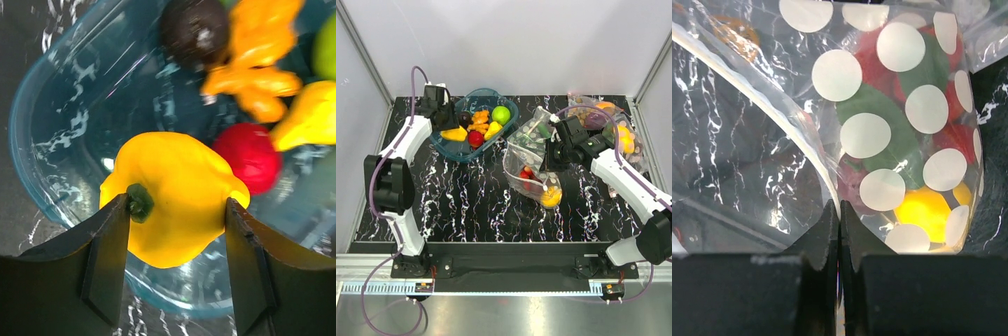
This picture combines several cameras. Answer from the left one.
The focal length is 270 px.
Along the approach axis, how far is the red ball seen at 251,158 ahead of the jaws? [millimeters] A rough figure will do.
About 77 millimeters

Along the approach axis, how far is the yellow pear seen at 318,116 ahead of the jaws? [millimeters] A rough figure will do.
About 119 millimeters

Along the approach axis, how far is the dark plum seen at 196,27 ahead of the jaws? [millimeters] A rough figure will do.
About 148 millimeters

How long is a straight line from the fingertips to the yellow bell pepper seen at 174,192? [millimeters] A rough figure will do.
About 14 millimeters

